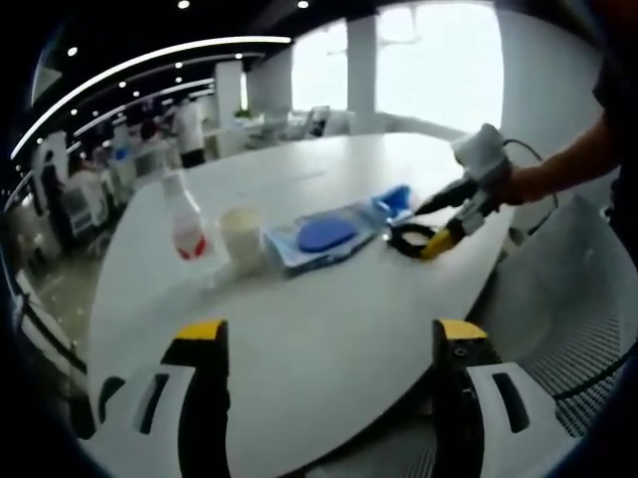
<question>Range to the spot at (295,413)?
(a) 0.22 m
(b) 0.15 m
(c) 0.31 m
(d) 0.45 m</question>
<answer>(b) 0.15 m</answer>
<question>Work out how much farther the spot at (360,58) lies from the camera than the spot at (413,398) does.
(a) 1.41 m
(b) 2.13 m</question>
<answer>(b) 2.13 m</answer>
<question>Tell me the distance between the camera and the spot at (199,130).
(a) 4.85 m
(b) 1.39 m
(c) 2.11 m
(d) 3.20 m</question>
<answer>(c) 2.11 m</answer>
